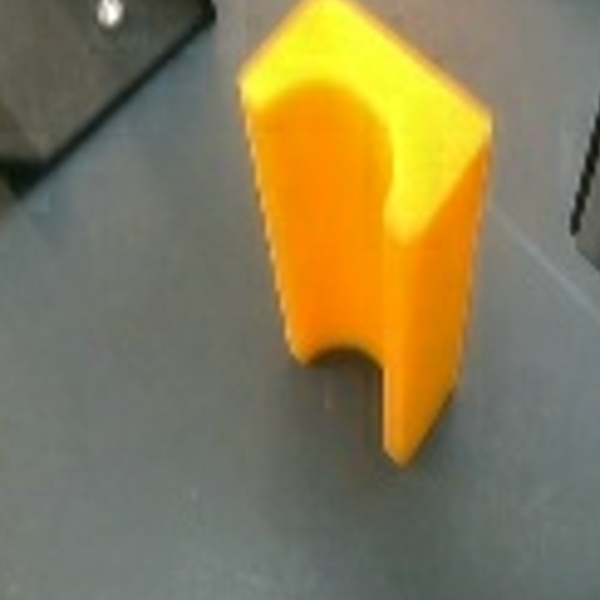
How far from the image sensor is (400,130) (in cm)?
15.3

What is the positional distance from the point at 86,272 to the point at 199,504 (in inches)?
2.89

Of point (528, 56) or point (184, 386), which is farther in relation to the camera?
point (528, 56)

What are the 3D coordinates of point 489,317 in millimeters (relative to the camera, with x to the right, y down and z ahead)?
(61, 4, 245)

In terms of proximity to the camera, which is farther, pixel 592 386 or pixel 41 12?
pixel 41 12

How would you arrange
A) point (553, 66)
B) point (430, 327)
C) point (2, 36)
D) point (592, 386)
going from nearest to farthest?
1. point (430, 327)
2. point (592, 386)
3. point (553, 66)
4. point (2, 36)

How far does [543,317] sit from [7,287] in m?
0.176

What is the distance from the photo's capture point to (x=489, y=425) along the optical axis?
0.764ft

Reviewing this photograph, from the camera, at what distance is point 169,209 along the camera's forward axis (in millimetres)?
271

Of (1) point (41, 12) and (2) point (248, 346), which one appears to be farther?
(1) point (41, 12)

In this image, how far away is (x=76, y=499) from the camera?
24.0cm

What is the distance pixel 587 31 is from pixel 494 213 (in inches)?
2.96

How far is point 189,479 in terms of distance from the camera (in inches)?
9.36

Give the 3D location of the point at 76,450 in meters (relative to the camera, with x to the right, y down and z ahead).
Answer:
(-0.066, 0.033, 0.245)

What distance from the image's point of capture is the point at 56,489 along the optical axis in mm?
241

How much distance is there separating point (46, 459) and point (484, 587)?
0.432ft

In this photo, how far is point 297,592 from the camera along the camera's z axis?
8.78 inches

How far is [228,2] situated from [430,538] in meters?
0.174

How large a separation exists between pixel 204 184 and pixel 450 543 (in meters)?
0.123

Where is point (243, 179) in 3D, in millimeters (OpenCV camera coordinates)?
(-19, -32, 273)

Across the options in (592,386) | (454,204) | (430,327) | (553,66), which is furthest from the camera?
(553,66)

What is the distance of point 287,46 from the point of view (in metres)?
0.163

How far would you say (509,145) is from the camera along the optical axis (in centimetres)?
26.7
